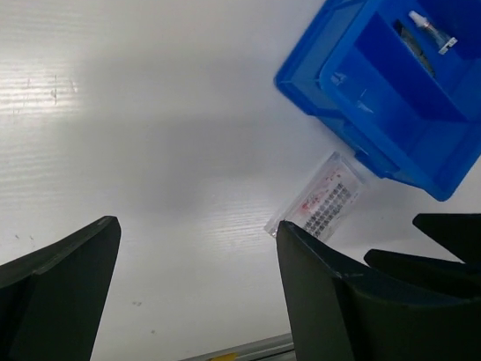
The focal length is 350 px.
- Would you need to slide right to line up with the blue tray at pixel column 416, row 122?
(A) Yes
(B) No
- A
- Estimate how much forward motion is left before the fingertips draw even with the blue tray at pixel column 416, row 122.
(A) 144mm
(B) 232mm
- B
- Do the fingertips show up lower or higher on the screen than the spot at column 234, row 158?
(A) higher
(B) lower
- B
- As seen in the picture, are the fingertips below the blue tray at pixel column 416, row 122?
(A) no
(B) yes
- B
